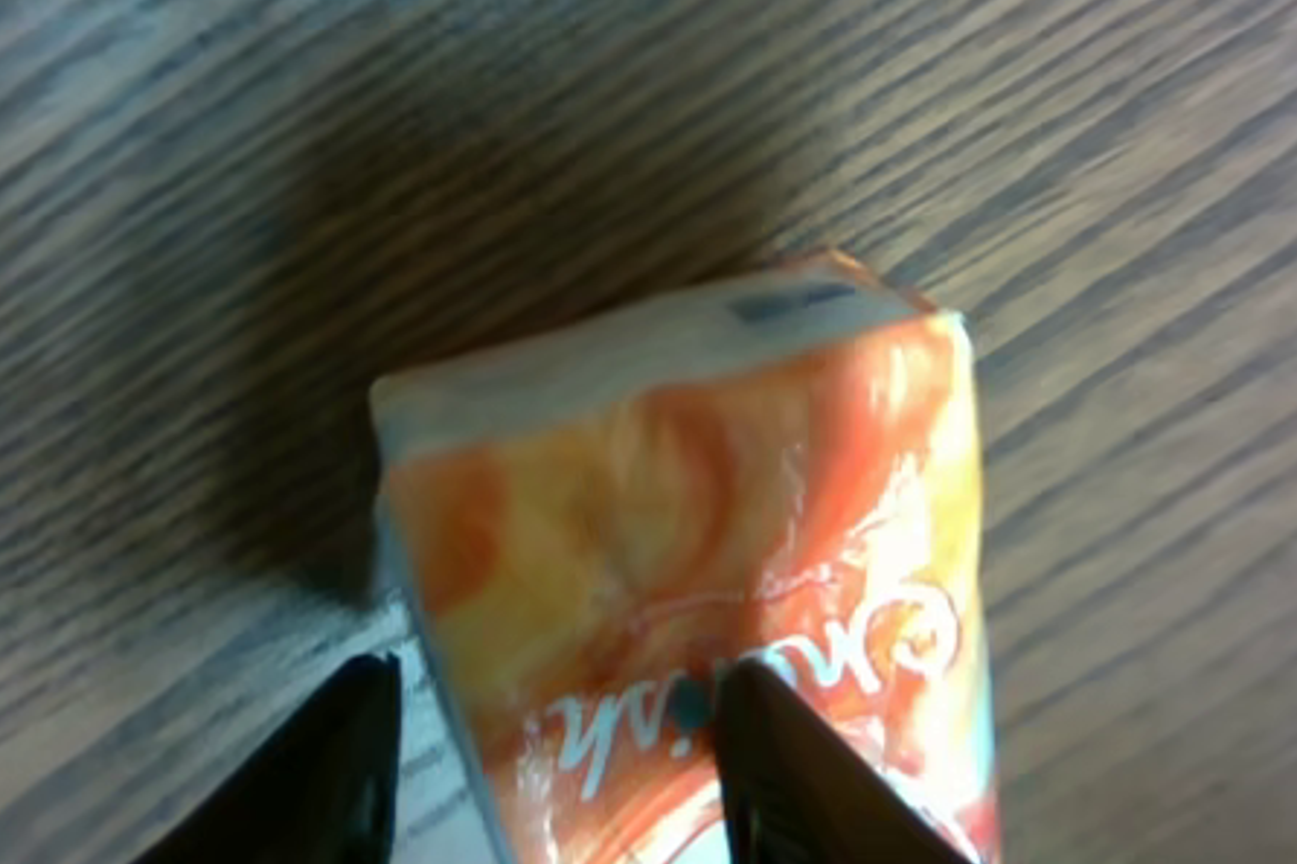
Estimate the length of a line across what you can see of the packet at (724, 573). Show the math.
Actual size ~ 5.3 cm
Edges: (410, 591), (976, 560)
Apparent size = sqrt((976 - 410)**2 + (591 - 560)**2) = 567 px
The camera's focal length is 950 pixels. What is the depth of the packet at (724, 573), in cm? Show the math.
Distance = focal length * actual size / apparent size = 950 * 5.3 / 567 = 8.9 cm
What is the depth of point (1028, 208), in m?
0.105
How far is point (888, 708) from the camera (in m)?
0.091
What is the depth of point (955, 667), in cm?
9.2
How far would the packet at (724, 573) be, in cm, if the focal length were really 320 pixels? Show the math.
Distance = focal length * actual size / apparent size = 320 * 5.3 / 567 = 3.0 cm
